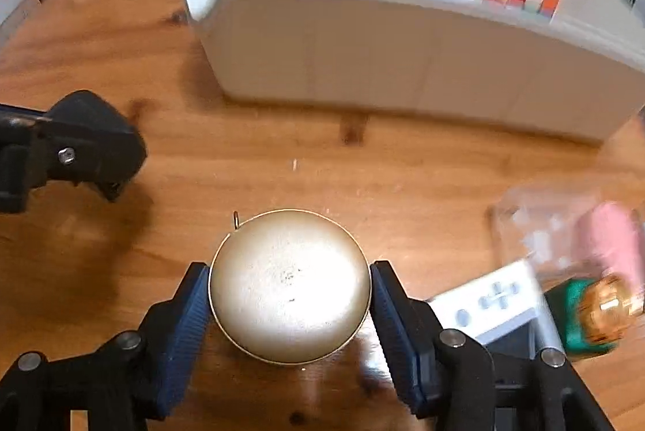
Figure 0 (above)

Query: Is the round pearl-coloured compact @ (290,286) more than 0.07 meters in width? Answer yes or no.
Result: No
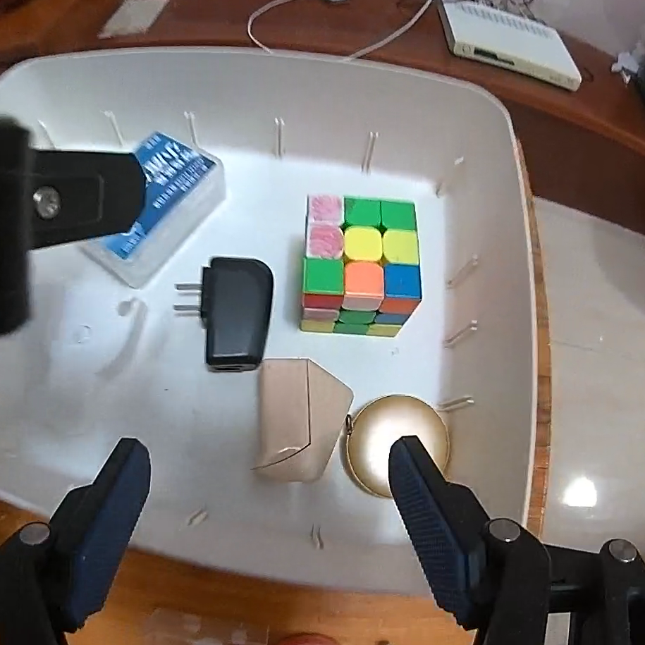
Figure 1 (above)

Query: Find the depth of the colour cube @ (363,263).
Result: 0.187 meters
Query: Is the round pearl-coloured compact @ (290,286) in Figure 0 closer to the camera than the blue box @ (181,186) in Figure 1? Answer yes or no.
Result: Yes
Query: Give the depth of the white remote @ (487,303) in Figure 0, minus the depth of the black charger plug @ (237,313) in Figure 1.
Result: -0.095 meters
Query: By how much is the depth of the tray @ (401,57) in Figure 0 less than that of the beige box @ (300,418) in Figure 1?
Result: 0.038 meters
